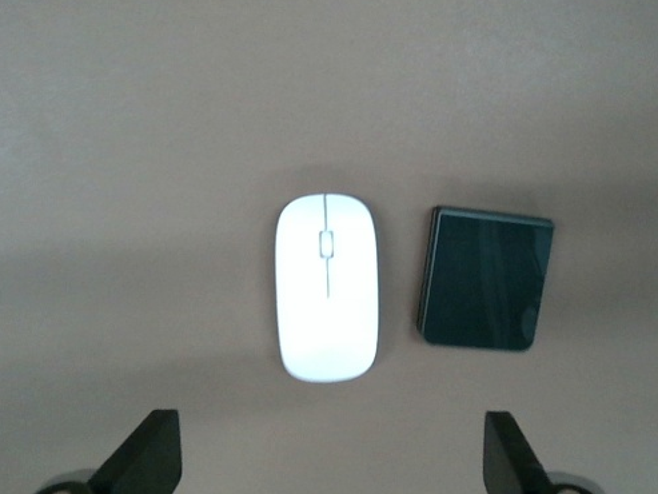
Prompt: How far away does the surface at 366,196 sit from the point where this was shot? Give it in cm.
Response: Around 30.5 cm.

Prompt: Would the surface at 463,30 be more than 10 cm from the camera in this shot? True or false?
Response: true

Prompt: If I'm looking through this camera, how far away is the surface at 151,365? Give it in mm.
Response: About 318 mm from the camera.

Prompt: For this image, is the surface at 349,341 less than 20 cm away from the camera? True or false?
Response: false

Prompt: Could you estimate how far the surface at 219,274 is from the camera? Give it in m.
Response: 0.310 m.

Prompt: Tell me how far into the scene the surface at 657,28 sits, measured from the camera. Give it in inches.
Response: Around 11.6 in.

